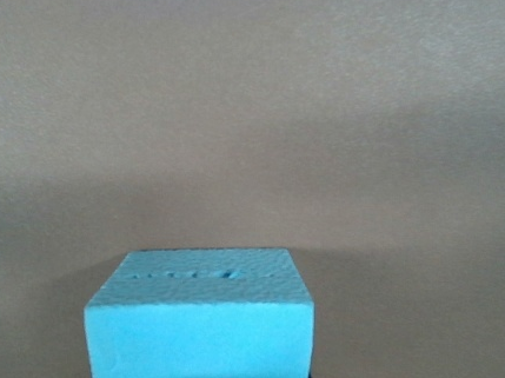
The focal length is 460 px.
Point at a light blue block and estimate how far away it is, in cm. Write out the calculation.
Location: (199, 336)
Opposite edges: (92, 372), (309, 371)
Size in the image = √((309 - 92)² + (372 - 371)²) = 217 px
Physical size ≈ 5.8 cm
Distance from the camera = focal length × physical size / size in the image = 460 × 5.8 / 217 = 12.3 cm
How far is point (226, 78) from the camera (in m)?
0.160
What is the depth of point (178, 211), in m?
0.168
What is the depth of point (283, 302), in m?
0.120
